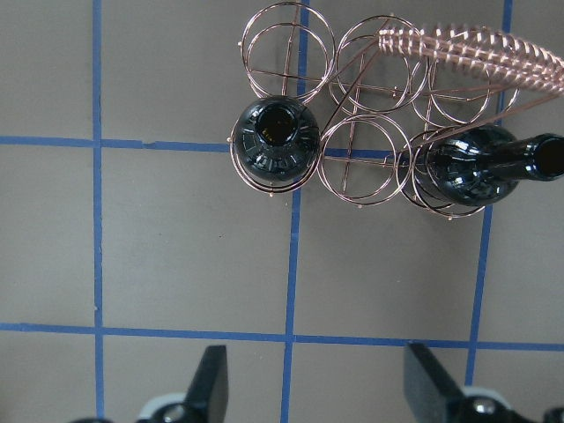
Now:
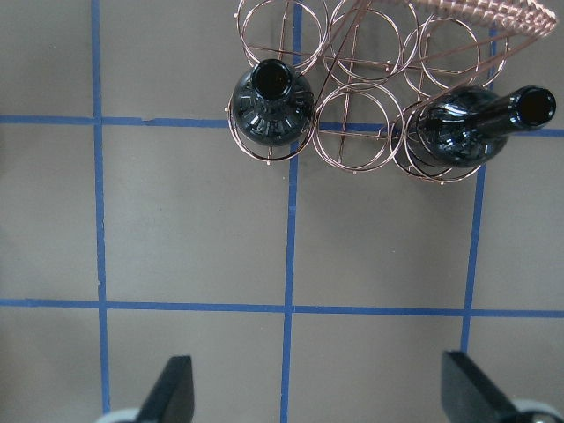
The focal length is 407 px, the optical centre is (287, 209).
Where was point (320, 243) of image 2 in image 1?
[322, 272]
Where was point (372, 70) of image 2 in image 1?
[379, 96]
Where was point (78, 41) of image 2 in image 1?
[79, 63]
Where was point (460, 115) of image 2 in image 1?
[471, 153]
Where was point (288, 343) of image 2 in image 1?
[288, 373]
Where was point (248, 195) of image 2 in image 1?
[250, 221]
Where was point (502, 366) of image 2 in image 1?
[508, 400]
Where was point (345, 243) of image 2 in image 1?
[348, 272]
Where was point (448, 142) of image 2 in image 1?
[458, 180]
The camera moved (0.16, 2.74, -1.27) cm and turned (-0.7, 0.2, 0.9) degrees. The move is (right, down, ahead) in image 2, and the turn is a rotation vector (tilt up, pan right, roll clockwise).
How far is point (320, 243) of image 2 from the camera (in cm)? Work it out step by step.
Same point in image 1: (322, 272)
Lens distortion: small
Corrected for the turn = (322, 272) rotated by (0.7, -0.2, -0.9) degrees = (321, 266)
Disparity in y = 266 − 243 = 23 px
Pixels from centre = 266 − 209 = 57 px
Depth = (focal length × move down − pixels from centre × move ahead) / disparity = (407 × 2.74 − 57 × (-1.27)) / 23 = (1115.18 − (-72.39)) / 23 = 1187.57 / 23 = 51.6 cm
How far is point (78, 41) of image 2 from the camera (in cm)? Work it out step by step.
Same point in image 1: (79, 63)
Lens distortion: small
Corrected for the turn = (79, 63) rotated by (0.7, -0.2, -0.9) degrees = (74, 60)
Disparity in y = 60 − 41 = 19 px
Pixels from centre = 60 − 209 = -149 px
Depth = (focal length × move down − pixels from centre × move ahead) / disparity = (407 × 2.74 − (-149) × (-1.27)) / 19 = (1115.18 − 189.23) / 19 = 925.95 / 19 = 48.7 cm
